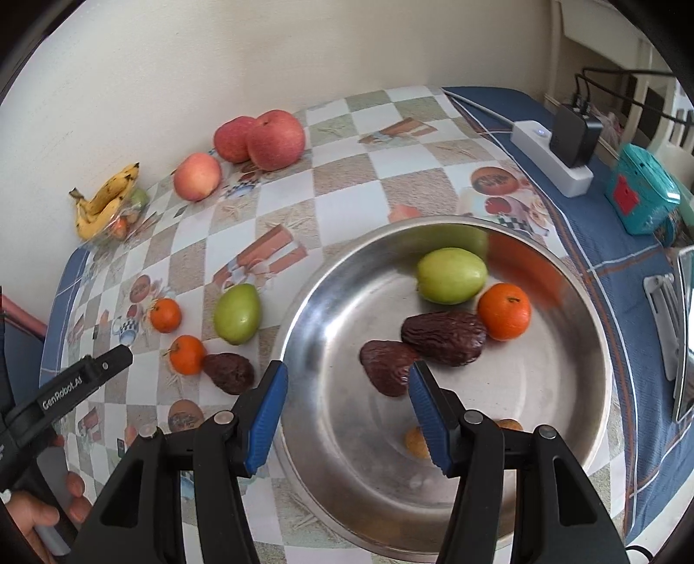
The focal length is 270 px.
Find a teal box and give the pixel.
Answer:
(641, 195)

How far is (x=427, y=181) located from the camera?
0.731 feet

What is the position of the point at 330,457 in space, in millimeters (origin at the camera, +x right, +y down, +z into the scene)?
(-10, 103, 151)

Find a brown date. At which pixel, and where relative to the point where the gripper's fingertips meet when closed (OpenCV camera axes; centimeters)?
(229,372), offset (-8.2, 1.5, 3.9)

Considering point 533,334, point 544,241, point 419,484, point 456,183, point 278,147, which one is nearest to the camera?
point 419,484

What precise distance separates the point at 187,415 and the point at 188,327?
86mm

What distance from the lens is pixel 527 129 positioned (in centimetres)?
21.2

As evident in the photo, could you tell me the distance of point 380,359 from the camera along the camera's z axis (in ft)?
0.506

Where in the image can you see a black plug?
[576,137]

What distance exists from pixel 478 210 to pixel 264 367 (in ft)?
0.725

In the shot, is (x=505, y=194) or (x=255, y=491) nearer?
(x=255, y=491)

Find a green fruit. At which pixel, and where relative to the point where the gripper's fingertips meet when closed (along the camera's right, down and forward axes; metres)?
(451, 274), offset (0.065, -0.052, 0.029)

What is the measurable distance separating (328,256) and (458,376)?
0.138m

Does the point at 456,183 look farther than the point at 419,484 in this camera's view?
Yes

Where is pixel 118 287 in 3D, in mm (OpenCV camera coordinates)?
(-343, -16, 294)

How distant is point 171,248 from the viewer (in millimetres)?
282

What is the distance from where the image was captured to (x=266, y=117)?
0.255m

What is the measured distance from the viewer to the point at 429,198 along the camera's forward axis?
0.217 meters

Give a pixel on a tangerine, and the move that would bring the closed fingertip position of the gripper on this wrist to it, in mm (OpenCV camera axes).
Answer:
[504, 310], offset (96, -29, 13)

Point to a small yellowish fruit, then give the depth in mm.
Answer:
[416, 442], 138 mm

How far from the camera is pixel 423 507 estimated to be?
0.126m

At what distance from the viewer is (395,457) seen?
14.8 cm

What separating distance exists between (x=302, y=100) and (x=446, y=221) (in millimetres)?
346
